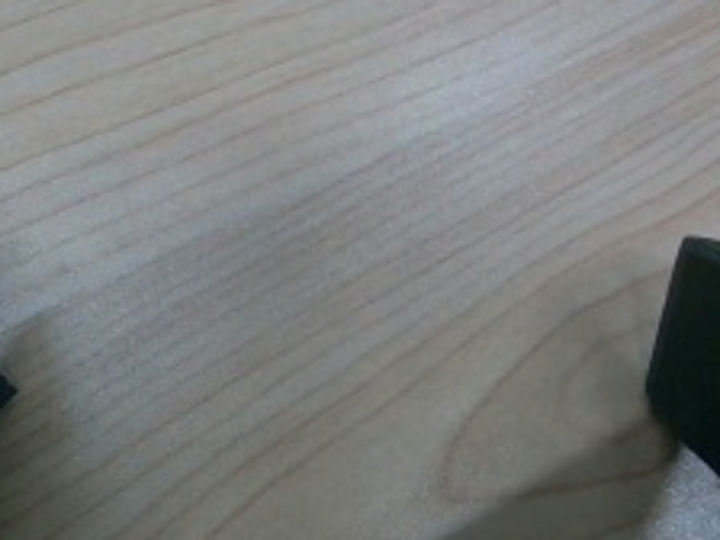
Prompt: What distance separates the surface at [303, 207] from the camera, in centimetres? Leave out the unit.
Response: 10.8

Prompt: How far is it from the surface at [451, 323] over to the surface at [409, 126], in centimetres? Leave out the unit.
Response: 3.4

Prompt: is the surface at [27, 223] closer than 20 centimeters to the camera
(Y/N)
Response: Y

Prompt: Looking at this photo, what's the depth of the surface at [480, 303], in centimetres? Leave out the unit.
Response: 10.6

